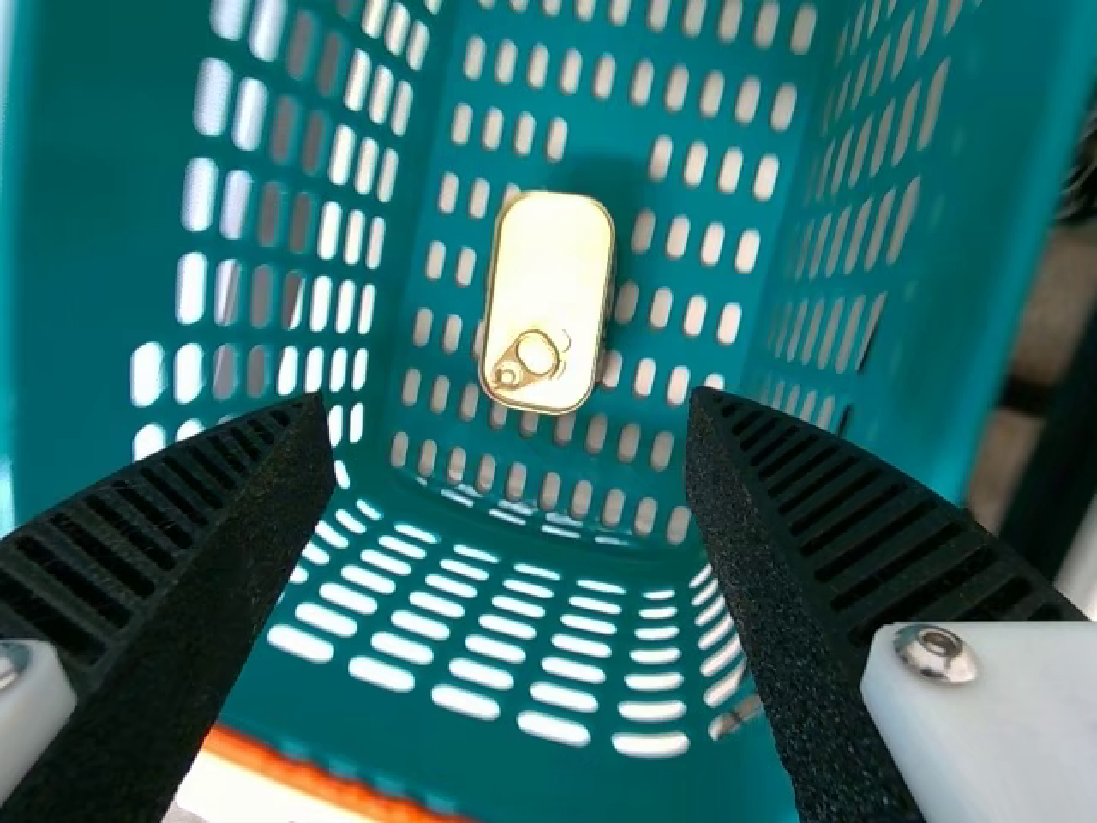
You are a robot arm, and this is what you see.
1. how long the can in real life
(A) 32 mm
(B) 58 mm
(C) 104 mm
C
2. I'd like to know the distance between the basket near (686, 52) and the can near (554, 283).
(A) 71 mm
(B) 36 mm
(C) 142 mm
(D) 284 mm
C
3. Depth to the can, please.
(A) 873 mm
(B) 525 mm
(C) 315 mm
C
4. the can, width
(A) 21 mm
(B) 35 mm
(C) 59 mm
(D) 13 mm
C
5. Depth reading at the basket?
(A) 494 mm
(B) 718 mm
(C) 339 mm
C
